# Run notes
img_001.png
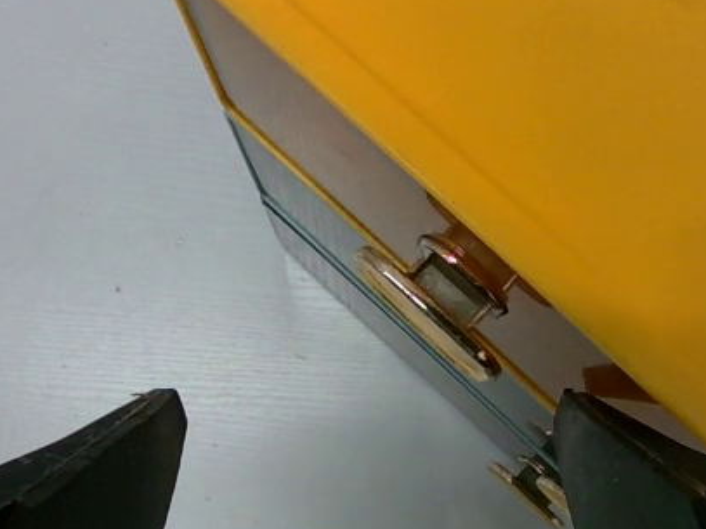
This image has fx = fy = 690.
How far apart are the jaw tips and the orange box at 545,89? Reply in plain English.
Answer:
I estimate 7.3 centimeters.
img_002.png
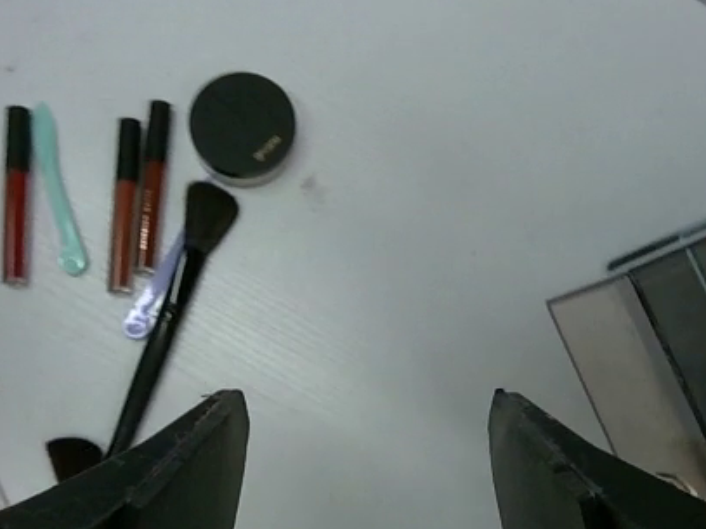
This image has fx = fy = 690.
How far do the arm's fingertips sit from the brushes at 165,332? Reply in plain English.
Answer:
approx 26.1 centimeters
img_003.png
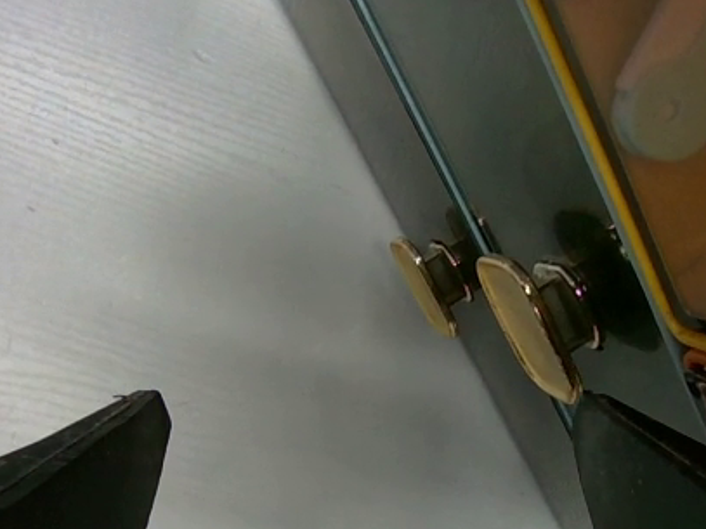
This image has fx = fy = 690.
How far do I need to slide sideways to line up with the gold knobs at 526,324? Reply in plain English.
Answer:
Looks like 3.7 centimeters to the right.
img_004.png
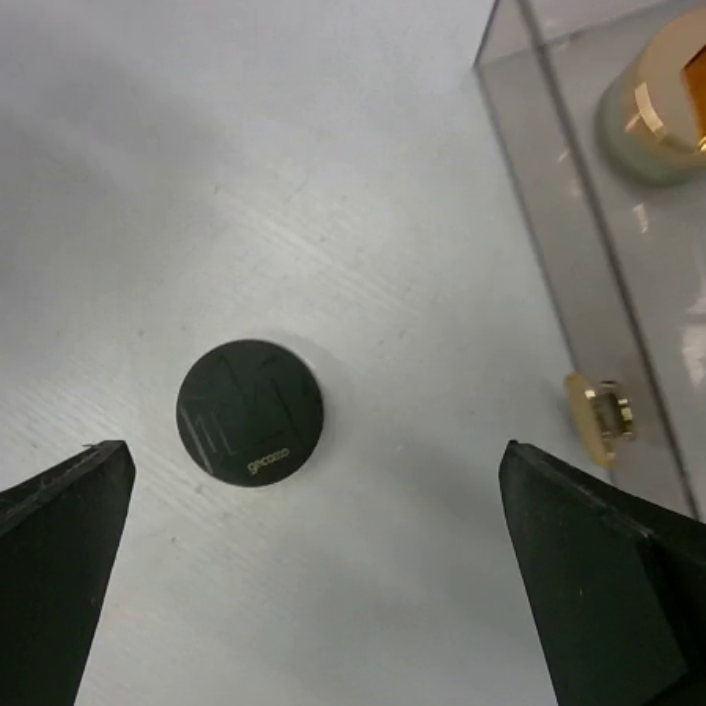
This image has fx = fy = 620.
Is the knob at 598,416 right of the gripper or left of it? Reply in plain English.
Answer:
Looks like right.
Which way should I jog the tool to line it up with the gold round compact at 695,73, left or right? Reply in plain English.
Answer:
For the gold round compact at 695,73, it's right.
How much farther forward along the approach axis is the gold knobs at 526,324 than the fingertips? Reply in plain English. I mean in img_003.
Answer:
2.0 centimeters in the pointing direction.
